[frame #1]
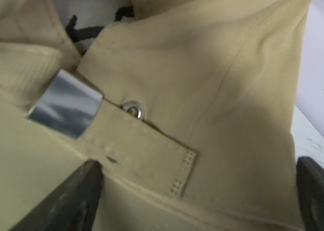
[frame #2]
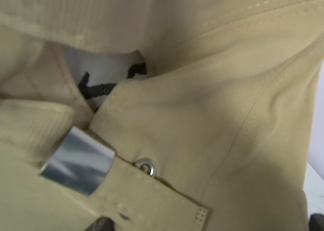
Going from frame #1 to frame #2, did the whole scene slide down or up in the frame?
down
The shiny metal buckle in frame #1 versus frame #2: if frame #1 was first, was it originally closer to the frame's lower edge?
no
